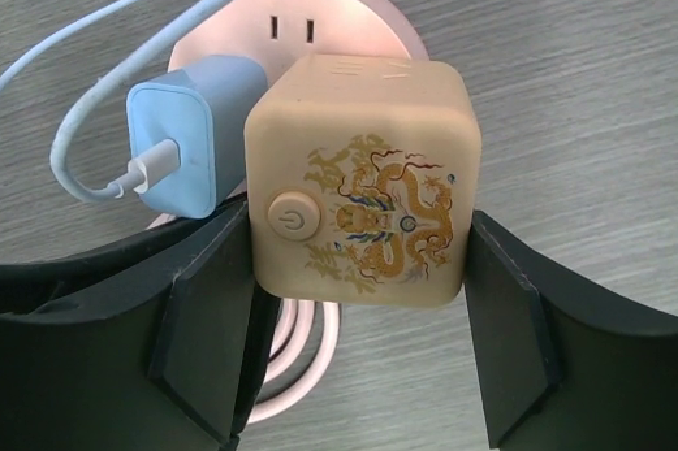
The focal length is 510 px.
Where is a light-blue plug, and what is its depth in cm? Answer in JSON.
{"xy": [195, 107], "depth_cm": 14.5}
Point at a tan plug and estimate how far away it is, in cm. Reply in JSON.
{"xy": [363, 146], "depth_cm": 11.9}
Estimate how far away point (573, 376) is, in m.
0.069
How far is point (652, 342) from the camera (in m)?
0.049
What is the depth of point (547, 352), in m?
0.078
